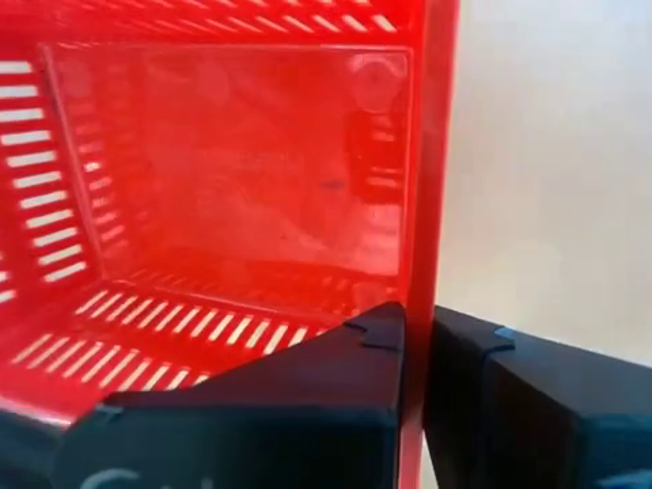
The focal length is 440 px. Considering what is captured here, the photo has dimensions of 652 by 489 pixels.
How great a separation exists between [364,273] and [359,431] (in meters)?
0.160

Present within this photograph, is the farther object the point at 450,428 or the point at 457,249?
the point at 457,249

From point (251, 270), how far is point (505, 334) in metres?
0.151

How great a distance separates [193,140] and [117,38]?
0.160 ft

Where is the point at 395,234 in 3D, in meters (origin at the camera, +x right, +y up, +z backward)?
(0.030, 0.004, -0.183)

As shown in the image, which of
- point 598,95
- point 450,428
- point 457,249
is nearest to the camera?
point 450,428

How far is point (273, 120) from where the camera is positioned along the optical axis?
181 mm

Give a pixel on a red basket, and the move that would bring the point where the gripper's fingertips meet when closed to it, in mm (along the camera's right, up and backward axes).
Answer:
(201,204), offset (-76, 38, -97)

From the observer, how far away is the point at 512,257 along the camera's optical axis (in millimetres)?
176

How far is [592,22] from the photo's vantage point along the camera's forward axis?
0.139 metres

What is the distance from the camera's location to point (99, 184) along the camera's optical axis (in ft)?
0.709

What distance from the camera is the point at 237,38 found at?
172mm

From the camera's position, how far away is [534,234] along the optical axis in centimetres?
17.0

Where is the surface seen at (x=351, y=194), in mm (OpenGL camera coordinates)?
(11, 21, -183)

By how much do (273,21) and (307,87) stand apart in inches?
1.02

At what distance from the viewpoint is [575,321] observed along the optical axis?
0.588 feet

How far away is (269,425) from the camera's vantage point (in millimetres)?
35

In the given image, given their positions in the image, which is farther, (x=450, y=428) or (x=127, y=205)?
(x=127, y=205)
